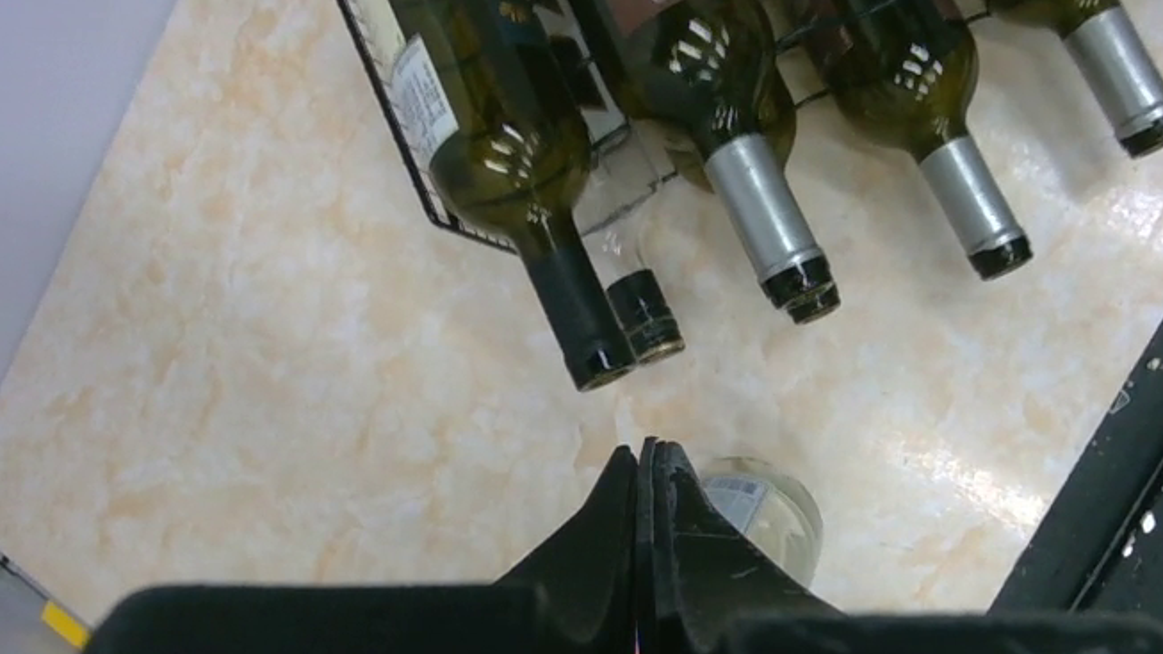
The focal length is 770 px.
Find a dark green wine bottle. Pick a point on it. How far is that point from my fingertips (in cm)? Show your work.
Where the fingertips would meet: pixel (650, 460), depth ≈ 14.9 cm
Dark green wine bottle: pixel (891, 56), depth ≈ 37.8 cm
Ahead = object depth − fingertip depth = 37.8 − 14.9 = 22.9 cm
Right of the fingertips ≈ 11.9 cm
Down from the fingertips ≈ -16.9 cm
Total distance = √(ahead² + right² + down²) = √(22.9² + 11.9² + (-16.9)²) = 30.8 cm
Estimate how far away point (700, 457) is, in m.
0.47
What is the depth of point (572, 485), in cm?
49.1
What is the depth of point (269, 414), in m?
0.55
